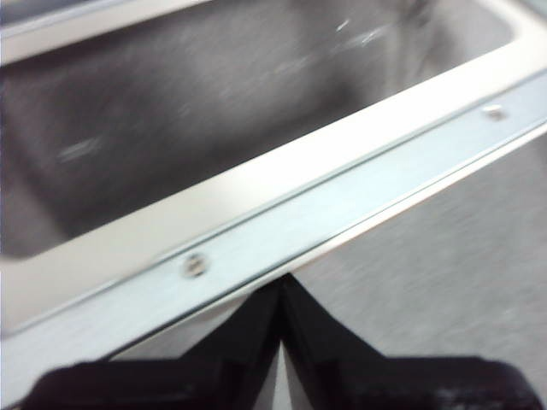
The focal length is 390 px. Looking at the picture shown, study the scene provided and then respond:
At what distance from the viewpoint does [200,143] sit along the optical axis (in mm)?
184

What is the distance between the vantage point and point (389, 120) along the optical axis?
13.5cm

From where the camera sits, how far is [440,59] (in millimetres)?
186

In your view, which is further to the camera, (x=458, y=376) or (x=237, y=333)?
(x=237, y=333)

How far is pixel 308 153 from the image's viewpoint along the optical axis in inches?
5.11

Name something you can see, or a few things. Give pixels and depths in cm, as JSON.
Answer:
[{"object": "door", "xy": [342, 214], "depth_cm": 12.1}]

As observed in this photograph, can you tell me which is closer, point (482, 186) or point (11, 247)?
point (11, 247)

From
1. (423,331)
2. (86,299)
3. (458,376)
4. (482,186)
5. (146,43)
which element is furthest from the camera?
(482,186)

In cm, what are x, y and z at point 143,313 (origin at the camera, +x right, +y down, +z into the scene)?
(-3.8, 3.0, 10.8)

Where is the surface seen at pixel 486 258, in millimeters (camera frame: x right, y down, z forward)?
(126, 32, 237)

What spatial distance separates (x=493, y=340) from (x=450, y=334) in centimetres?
2.7

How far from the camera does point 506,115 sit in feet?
0.440

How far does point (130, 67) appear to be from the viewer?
192 millimetres

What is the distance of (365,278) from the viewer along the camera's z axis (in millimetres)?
220

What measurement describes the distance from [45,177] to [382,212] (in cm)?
14.6

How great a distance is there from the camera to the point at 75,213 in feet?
0.557

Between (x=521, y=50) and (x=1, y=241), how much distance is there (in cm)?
21.2

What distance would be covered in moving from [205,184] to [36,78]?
0.399ft
